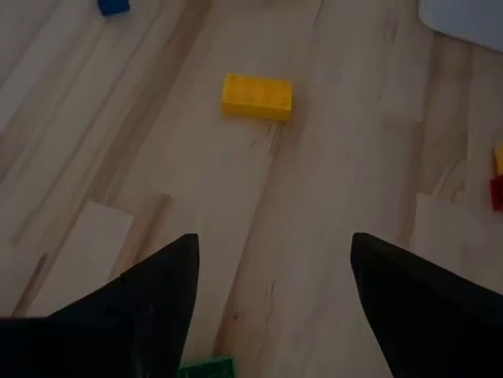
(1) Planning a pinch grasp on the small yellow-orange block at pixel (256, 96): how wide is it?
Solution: 3.6 cm
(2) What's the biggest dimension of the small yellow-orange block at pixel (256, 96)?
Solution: 6.2 cm
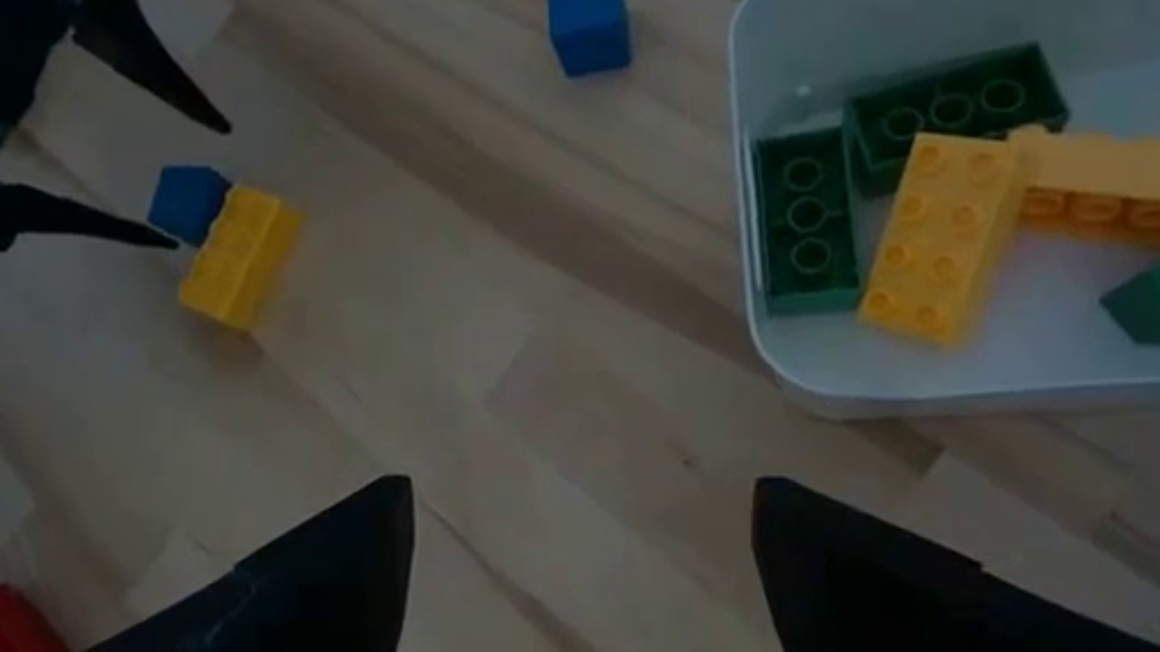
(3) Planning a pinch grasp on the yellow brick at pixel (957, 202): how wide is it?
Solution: 3.5 cm
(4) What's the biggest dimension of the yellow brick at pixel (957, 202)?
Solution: 6.3 cm
